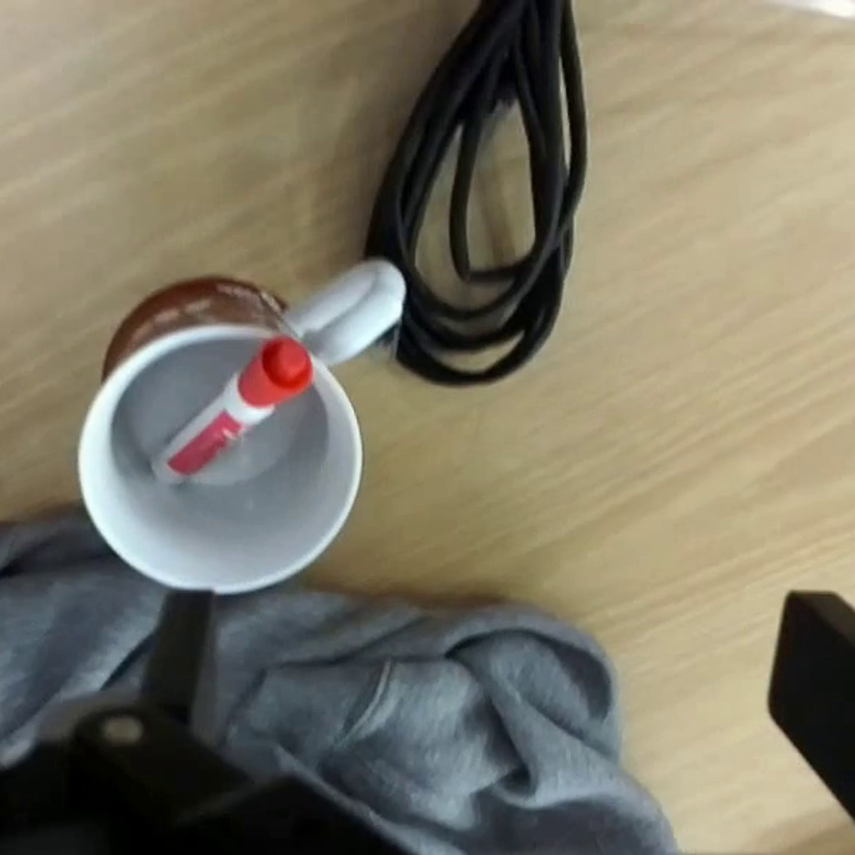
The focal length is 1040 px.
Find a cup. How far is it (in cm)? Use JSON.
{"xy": [222, 532], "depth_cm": 38.6}
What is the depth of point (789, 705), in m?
0.16
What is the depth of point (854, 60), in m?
0.40
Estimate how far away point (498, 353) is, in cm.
43.1
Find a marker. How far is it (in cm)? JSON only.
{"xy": [272, 380], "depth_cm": 32.3}
